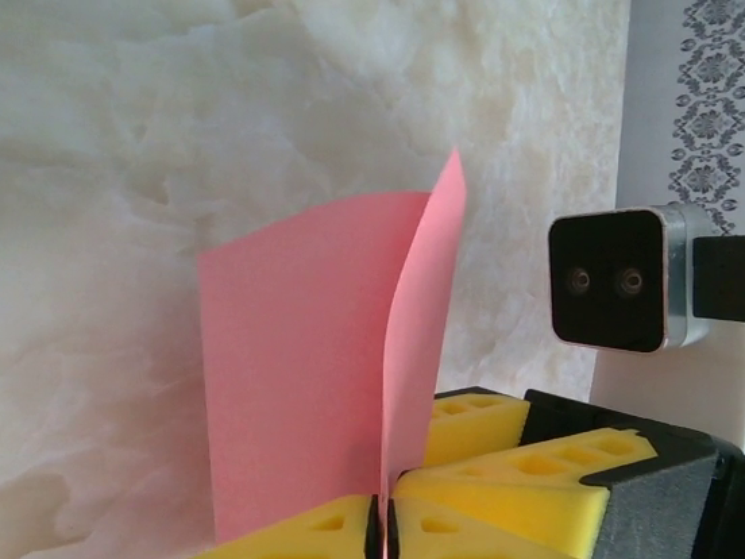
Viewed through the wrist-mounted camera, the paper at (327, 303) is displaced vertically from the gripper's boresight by 24 millimeters up.
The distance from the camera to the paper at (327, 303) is 122 millimeters.
